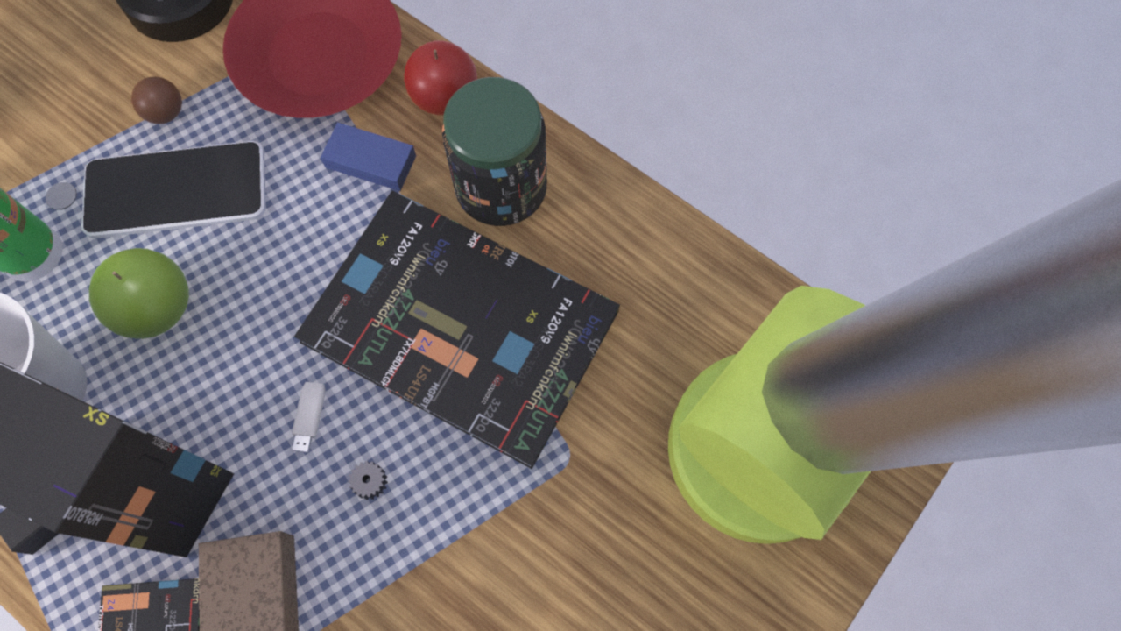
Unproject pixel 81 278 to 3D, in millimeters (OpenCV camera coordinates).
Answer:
(-395, -31, 736)

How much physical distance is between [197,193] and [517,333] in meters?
0.300

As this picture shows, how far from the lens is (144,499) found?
0.566 m

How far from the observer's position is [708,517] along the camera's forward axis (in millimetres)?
650

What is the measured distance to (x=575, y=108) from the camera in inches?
63.05

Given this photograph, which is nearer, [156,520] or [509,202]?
[156,520]

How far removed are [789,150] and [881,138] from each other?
6.55 inches

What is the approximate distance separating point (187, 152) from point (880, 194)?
3.848 feet

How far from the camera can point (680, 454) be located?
2.144ft

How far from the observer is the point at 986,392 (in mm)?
320

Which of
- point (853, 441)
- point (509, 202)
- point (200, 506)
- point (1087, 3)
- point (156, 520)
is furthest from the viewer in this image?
point (1087, 3)

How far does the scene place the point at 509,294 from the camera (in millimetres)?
713

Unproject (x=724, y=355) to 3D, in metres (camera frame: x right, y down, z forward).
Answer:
(0.131, 0.032, 0.715)

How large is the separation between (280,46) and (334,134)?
11.6 cm

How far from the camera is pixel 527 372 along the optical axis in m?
0.692

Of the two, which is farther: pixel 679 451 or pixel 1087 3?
pixel 1087 3

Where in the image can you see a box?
(99, 471)

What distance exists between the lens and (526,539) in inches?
26.27

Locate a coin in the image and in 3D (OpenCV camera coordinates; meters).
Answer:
[60,195], at (-0.424, -0.101, 0.758)
